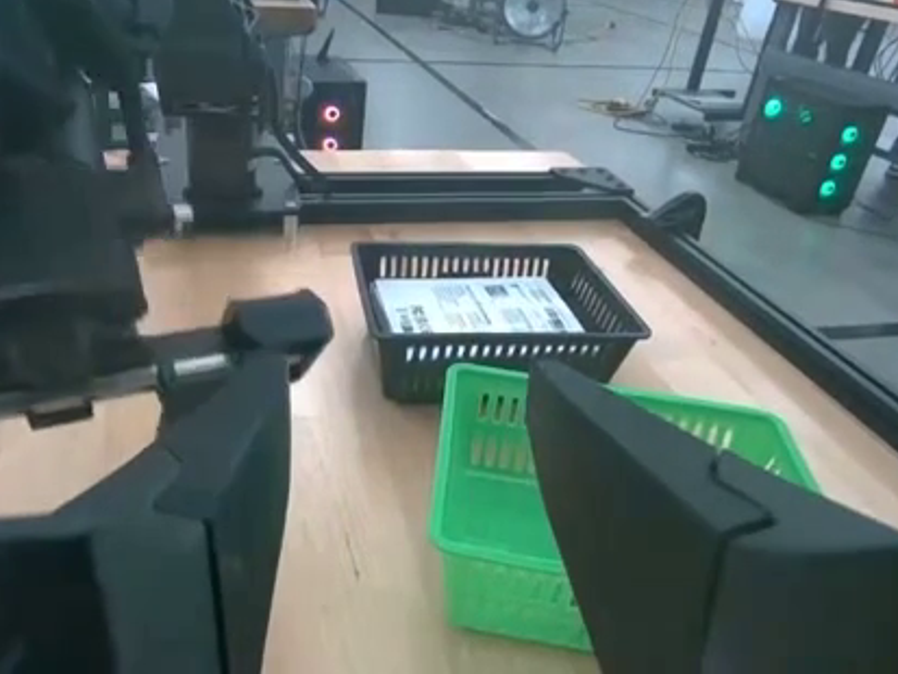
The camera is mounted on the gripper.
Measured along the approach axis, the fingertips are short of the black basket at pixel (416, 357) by 240 mm.
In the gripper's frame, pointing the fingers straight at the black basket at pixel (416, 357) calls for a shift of 15 mm to the right and 114 mm down.
